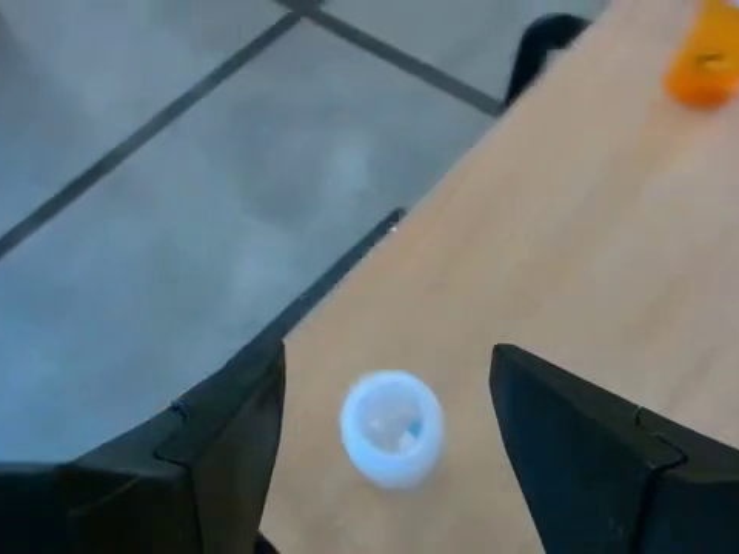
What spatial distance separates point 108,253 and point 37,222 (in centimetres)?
27.5

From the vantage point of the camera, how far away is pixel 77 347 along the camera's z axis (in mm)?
1254

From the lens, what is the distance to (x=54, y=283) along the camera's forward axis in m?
1.341

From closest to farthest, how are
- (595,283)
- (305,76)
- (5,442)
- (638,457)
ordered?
(638,457), (595,283), (5,442), (305,76)

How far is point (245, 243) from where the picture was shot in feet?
4.467

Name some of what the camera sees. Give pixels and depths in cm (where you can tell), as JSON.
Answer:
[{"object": "orange bottle", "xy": [722, 48], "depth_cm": 26.6}, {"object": "small bluish-clear bottle", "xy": [391, 427]}]

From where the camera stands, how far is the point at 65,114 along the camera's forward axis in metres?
1.637

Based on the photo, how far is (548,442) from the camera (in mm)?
83

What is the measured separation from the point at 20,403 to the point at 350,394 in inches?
52.27

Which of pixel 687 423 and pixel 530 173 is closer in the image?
pixel 687 423

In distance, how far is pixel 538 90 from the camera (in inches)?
11.40

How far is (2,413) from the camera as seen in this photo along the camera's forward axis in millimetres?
1186

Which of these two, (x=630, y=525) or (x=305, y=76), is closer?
(x=630, y=525)

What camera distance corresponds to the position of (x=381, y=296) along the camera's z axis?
0.237 meters

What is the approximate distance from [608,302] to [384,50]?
1.668 m

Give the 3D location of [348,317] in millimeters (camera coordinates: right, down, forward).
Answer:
(-10, 19, 232)

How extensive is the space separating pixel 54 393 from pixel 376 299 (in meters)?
1.278

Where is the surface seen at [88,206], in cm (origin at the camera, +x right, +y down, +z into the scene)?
(-84.0, -20.9, 145.5)
